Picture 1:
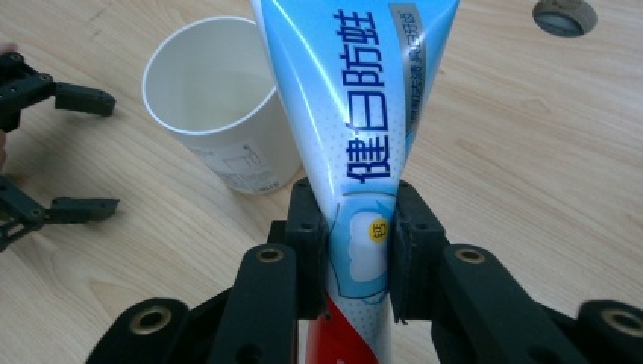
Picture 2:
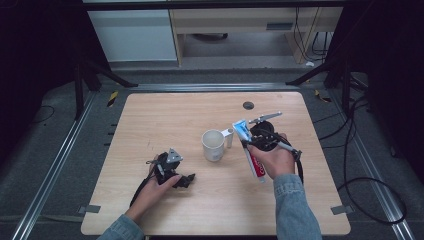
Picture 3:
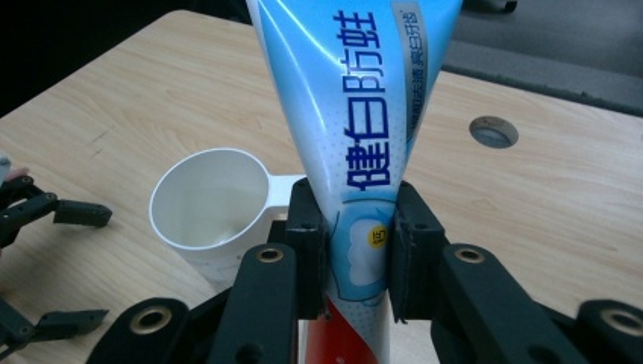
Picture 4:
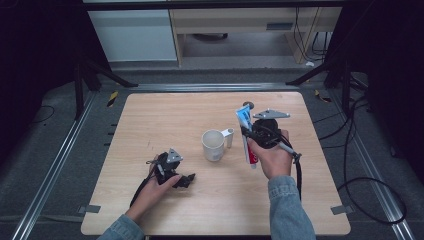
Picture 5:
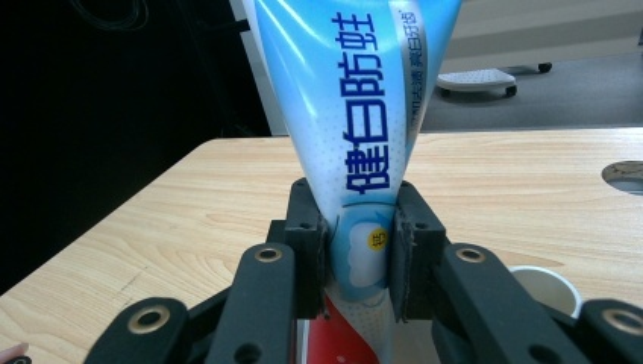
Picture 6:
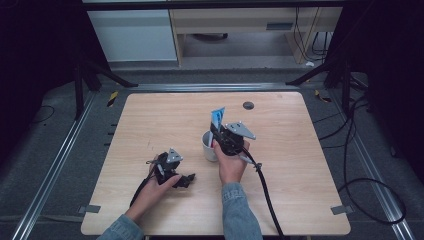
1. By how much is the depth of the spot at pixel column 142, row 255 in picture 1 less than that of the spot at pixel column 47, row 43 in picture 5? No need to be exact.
82 cm
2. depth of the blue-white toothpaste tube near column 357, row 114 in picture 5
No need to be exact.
8 cm
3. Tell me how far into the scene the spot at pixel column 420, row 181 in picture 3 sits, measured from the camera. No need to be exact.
32 cm
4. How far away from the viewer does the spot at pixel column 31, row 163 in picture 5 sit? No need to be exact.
105 cm
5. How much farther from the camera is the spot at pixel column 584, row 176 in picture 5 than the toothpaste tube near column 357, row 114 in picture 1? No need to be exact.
20 cm
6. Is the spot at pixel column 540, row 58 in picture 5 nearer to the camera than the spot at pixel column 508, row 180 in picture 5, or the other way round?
the spot at pixel column 508, row 180 in picture 5
